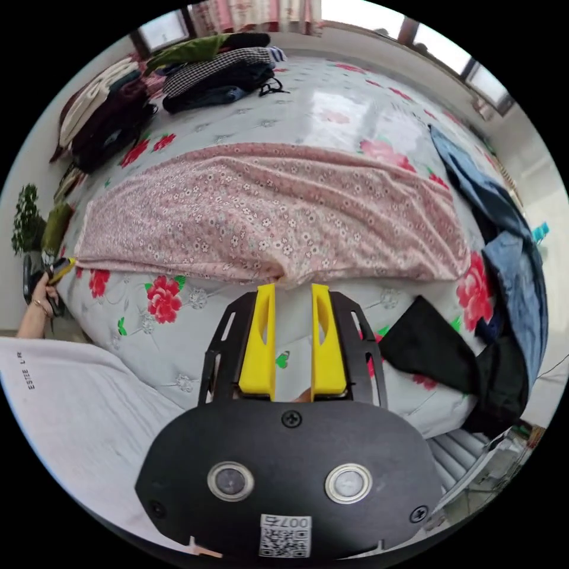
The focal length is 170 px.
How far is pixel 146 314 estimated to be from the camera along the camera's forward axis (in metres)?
0.272

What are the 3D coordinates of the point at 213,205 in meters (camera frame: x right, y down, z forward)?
(-0.130, -0.152, 0.265)

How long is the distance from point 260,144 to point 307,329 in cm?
39.5

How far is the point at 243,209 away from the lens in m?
0.261

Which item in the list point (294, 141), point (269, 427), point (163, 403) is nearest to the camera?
point (269, 427)

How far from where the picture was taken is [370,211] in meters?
0.264

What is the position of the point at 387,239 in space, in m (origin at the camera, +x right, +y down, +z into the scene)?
(0.185, -0.091, 0.260)

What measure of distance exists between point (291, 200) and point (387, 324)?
281 mm

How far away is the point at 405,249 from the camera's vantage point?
0.257 meters

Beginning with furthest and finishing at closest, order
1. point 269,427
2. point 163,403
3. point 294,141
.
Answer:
point 294,141 → point 163,403 → point 269,427

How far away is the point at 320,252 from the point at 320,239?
22 millimetres

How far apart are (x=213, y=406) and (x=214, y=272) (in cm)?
24.4

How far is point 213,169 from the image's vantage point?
0.284 m

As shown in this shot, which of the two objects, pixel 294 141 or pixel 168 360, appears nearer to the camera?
pixel 168 360

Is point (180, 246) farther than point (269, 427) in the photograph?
Yes

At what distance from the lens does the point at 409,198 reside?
251mm

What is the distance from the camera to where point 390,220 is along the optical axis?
0.860 ft

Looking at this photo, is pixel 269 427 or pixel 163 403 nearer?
pixel 269 427

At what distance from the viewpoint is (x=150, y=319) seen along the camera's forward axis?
10.66 inches

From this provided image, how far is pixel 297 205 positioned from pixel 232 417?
297 millimetres

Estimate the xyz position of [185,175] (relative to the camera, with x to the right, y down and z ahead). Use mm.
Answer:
(-235, -268, 294)

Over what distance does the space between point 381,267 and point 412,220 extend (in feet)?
0.433

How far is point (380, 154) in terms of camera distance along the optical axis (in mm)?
306
